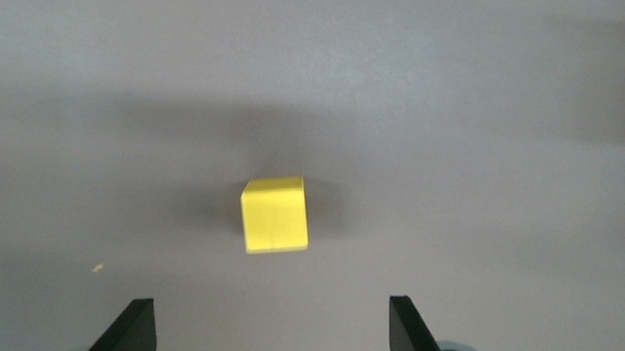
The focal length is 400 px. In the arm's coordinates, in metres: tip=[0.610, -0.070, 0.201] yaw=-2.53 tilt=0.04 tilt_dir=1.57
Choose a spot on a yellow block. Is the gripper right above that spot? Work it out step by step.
Yellow block: at (271, 201)
Going straight down, the gripper lands at: (287, 210)
Error right in the picture ≈ -0.012 m
Error up in the picture ≈ 0.007 m
Picture right, in the arm's axes = (cos(yaw), sin(yaw)) = (cos(-2.53), sin(-2.53)) = (-0.819, -0.574)
Picture up, in the arm's axes = (-sin(yaw), cos(yaw)) = (0.574, -0.819)
Move = error right × picture right + error up × picture up = -0.012 × (-0.819, -0.574) + 0.007 × (0.574, -0.819) = (0.014, 0.001) m
Target = tip + move = (0.610, -0.070) + (0.014, 0.001) = (0.624, -0.069) m
Distance to move = √(0.014² + 0.001²) = 0.014 m
Lined up (within 0.02 m)? 0.014 < 0.02, so yes
